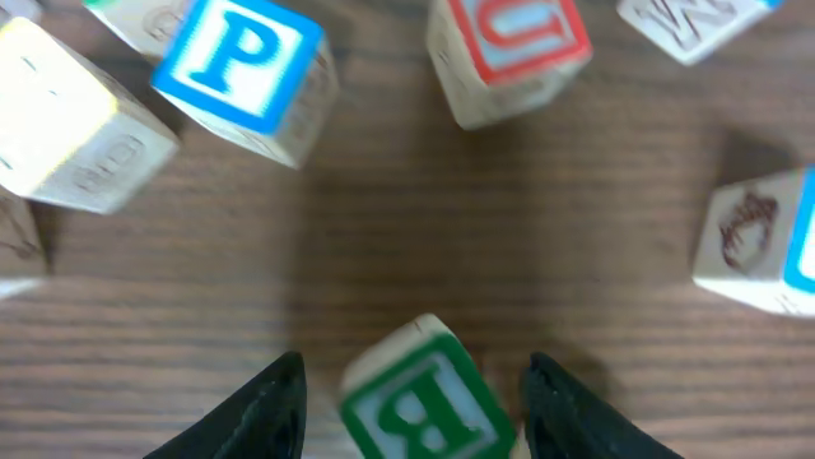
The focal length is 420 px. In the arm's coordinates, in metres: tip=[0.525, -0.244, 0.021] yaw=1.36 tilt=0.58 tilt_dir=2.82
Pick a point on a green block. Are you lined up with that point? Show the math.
Green block: pixel (423, 413)
Spot straight below the gripper: (406, 376)
Error right in the picture ~ 0.002 m
Error up in the picture ~ -0.005 m
Picture right, in the arm's axes = (cos(yaw), sin(yaw)) = (cos(1.36), sin(1.36)) = (0.209, 0.978)
Picture up, in the arm's axes = (-sin(yaw), cos(yaw)) = (-0.978, 0.209)
Move = error right * picture right + error up * picture up = 0.002 * (0.209, 0.978) + (-0.005) * (-0.978, 0.209) = (0.005, 0.001) m
New position = tip + move = (0.525, -0.244) + (0.005, 0.001) = (0.530, -0.243) m
Length of the move = sqrt(0.005**2 + 0.001**2) = 0.005 m
Lined up (within 0.02 m)? 0.005 < 0.02, so yes
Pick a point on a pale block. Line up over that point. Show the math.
Pale block: pixel (85, 144)
Spot straight below the gripper: (406, 376)
Error right in the picture ~ -0.074 m
Error up in the picture ~ 0.051 m
Picture right, in the arm's axes = (cos(yaw), sin(yaw)) = (cos(1.36), sin(1.36)) = (0.209, 0.978)
Picture up, in the arm's axes = (-sin(yaw), cos(yaw)) = (-0.978, 0.209)
Move = error right * picture right + error up * picture up = -0.074 * (0.209, 0.978) + 0.051 * (-0.978, 0.209) = (-0.065, -0.062) m
New position = tip + move = (0.525, -0.244) + (-0.065, -0.062) = (0.460, -0.306) m
Length of the move = sqrt((-0.065)**2 + (-0.062)**2) = 0.090 m
Lined up before the move (within 0.02 m)? 0.090 >= 0.02, so no
